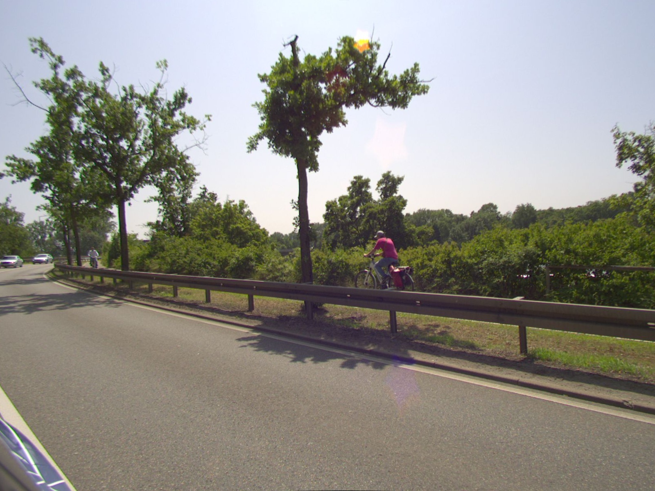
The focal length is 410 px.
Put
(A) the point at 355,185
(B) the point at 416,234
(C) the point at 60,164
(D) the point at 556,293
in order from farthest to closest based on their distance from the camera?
(C) the point at 60,164
(A) the point at 355,185
(B) the point at 416,234
(D) the point at 556,293

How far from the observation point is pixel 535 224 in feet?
28.3

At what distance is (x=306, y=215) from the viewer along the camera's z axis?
28.6 ft

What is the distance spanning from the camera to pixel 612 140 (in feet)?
28.9

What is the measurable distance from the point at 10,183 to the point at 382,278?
81.7 ft

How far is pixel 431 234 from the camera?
19.0m

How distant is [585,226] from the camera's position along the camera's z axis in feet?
29.0

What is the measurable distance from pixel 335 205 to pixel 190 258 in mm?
7459

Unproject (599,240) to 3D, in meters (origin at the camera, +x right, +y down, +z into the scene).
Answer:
(5.52, -0.10, 8.04)

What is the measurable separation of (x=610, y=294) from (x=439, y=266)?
3.62 metres

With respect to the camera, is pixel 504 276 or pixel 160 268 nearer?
pixel 504 276

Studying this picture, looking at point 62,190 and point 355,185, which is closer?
point 355,185

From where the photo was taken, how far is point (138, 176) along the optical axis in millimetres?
18456

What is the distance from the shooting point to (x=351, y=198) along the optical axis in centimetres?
2070

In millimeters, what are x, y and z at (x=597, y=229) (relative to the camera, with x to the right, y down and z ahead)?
(5857, -343, 8576)

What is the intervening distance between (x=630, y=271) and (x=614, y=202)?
379 cm

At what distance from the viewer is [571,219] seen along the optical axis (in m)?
8.67

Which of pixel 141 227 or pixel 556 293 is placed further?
pixel 141 227

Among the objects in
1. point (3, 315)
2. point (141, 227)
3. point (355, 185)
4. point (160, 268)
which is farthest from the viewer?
point (141, 227)

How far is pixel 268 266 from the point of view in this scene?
17.2 meters

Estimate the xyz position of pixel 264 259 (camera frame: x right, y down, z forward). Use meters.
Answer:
(-2.51, 0.53, 16.58)

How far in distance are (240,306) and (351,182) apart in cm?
1225

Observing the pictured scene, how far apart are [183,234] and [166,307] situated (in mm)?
18631
